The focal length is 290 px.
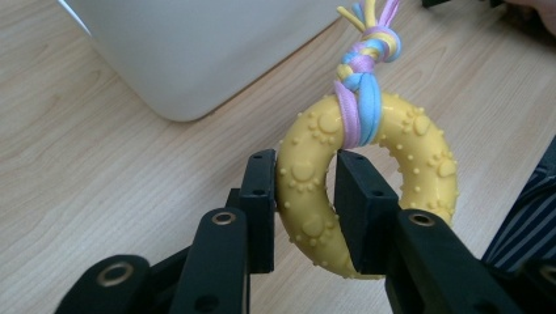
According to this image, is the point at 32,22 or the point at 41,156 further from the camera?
the point at 32,22

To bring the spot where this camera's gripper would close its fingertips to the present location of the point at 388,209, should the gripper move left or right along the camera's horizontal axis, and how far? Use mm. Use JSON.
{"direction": "right", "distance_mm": 19}

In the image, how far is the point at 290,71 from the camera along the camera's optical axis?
290 millimetres

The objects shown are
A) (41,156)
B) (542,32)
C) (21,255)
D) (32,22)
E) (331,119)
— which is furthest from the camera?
(542,32)

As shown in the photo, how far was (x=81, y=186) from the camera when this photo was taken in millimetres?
232

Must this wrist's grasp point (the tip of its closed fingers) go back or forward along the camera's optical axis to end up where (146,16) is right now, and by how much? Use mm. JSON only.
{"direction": "forward", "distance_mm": 29}

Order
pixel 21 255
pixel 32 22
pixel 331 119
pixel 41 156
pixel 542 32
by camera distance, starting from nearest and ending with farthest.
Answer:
1. pixel 331 119
2. pixel 21 255
3. pixel 41 156
4. pixel 32 22
5. pixel 542 32

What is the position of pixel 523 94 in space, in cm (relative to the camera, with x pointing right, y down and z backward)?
(25.9, -6.6, -29.8)

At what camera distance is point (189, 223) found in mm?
226

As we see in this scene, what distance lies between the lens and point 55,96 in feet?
0.868

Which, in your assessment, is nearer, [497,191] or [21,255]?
[21,255]

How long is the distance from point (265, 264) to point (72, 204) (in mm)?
217

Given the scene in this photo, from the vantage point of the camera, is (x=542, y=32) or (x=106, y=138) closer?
(x=106, y=138)

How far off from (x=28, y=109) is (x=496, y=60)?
478 mm

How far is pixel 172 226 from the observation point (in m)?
0.224

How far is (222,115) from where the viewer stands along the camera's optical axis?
26.5 cm

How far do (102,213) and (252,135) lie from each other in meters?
0.137

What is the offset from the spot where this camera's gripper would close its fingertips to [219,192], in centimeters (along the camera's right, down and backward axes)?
(-5.8, 2.2, -12.3)

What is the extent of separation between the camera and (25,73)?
0.272 m

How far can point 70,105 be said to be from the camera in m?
0.261

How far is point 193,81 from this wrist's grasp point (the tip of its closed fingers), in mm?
130

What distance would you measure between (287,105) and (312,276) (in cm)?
15.3

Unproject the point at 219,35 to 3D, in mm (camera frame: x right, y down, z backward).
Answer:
(-39, -80, -187)

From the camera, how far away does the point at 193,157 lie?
24.7 centimetres

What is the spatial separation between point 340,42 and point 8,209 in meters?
0.337

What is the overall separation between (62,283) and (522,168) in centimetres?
39.8

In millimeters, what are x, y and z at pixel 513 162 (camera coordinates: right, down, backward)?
(221, 5, -265)
